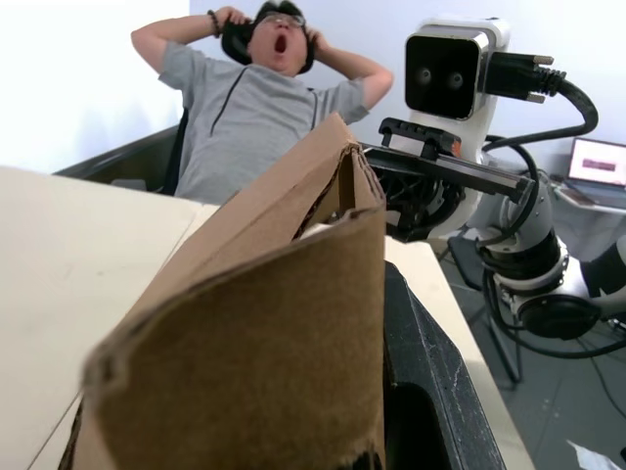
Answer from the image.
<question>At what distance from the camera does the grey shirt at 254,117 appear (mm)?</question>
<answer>Approximately 978 millimetres</answer>
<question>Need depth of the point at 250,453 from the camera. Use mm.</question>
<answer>Approximately 57 millimetres</answer>
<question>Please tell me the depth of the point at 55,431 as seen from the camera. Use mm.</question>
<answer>Approximately 301 millimetres</answer>
